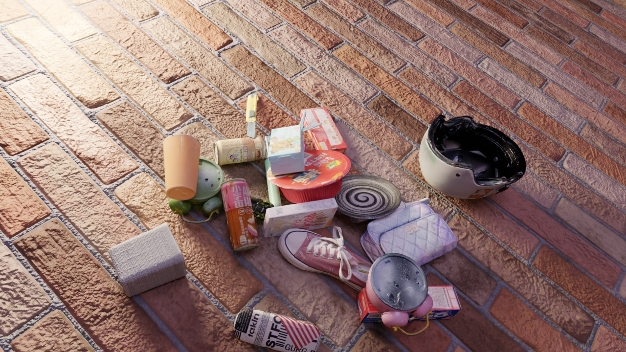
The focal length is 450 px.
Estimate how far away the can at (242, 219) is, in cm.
94.5
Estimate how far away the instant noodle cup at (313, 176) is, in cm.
103.0
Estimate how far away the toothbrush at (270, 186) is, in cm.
107.7
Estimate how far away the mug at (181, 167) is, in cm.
93.2
